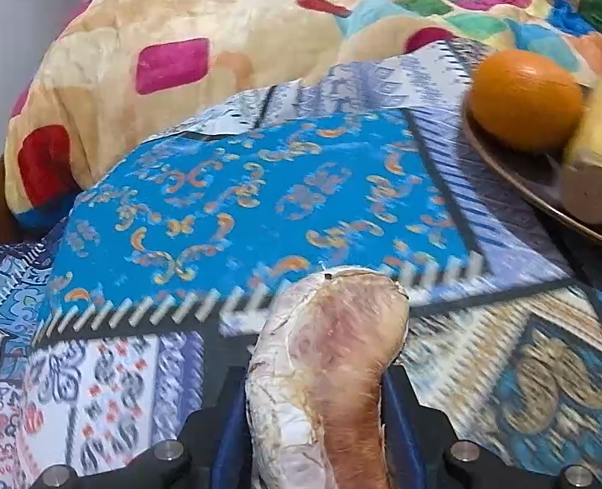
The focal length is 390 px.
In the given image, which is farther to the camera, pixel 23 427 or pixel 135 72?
pixel 135 72

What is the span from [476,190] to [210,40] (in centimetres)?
38.5

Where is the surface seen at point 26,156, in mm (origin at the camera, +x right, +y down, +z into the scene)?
(-378, -130, 432)

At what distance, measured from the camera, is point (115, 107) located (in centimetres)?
42.4

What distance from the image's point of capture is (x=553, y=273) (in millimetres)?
143

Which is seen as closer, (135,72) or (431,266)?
(431,266)

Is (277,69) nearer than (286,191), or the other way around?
(286,191)

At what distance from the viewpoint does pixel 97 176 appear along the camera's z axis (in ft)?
1.468

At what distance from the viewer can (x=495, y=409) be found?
0.111 metres

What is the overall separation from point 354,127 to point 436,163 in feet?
0.173

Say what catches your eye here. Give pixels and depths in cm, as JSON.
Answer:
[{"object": "patterned cloth", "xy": [223, 213], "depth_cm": 18.8}, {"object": "pomelo wedge", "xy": [331, 409], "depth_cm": 10.3}]

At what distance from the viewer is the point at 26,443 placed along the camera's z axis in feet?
0.385

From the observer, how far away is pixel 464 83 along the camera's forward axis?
0.331 metres

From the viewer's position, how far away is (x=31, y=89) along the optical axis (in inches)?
17.33

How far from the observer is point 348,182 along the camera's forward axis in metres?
0.192

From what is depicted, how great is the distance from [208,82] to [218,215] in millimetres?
275

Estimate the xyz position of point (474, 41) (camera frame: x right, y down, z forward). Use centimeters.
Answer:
(18.6, -22.9, 35.8)

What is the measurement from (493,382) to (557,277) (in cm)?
6.1
